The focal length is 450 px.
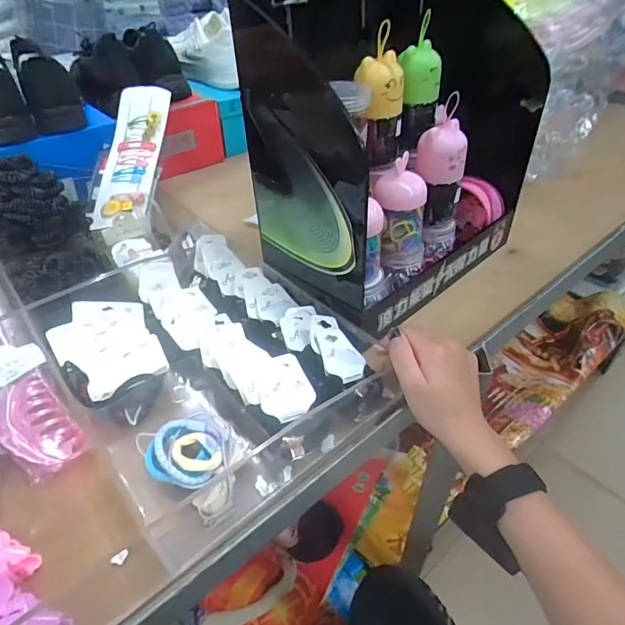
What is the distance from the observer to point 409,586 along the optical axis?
22.39 inches

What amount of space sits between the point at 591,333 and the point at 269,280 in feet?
3.53

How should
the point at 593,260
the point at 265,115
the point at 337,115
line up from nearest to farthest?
the point at 337,115 → the point at 265,115 → the point at 593,260

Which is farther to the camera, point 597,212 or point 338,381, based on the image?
point 597,212

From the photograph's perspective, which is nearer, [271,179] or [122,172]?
[271,179]

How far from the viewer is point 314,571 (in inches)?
30.95

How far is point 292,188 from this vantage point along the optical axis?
0.41 meters

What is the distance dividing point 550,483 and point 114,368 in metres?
1.32

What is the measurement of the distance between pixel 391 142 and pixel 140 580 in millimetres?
463

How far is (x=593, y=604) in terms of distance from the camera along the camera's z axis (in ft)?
0.98

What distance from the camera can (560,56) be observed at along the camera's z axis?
0.73m

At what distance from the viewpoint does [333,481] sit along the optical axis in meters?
0.91

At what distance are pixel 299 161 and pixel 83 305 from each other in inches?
10.29

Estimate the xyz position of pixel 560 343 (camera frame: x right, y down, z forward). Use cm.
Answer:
(70.1, 8.7, 125.6)

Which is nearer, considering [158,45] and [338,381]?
[338,381]

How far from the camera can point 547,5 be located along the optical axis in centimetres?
82.2

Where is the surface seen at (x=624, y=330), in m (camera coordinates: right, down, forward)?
(0.878, 0.050, 1.253)

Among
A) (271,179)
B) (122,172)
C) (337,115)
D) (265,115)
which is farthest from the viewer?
(122,172)

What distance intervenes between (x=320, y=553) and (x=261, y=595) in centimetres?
12.0

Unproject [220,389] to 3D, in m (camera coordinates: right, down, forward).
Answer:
(-0.083, 0.070, 0.403)

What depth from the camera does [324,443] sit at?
37.6 cm

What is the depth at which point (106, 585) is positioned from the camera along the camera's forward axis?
305 mm

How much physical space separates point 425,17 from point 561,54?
0.41 meters
